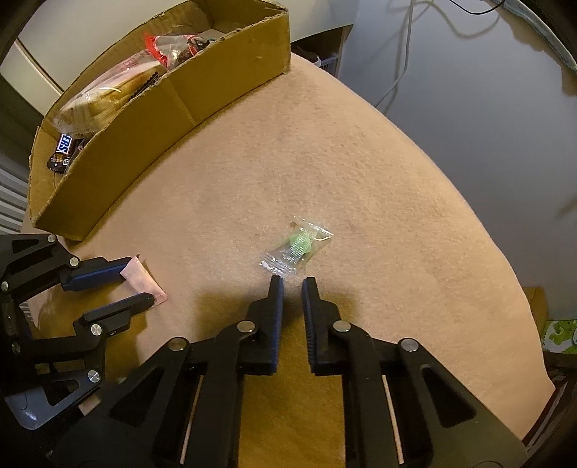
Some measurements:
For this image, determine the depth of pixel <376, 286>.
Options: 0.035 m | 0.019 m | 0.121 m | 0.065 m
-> 0.121 m
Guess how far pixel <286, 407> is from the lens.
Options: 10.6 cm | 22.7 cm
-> 10.6 cm
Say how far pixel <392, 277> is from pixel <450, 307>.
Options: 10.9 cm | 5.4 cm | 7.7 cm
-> 5.4 cm
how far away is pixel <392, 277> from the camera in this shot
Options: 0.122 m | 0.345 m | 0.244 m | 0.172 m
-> 0.122 m
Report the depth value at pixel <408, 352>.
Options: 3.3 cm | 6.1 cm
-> 6.1 cm
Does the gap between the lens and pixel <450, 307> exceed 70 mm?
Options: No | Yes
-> Yes
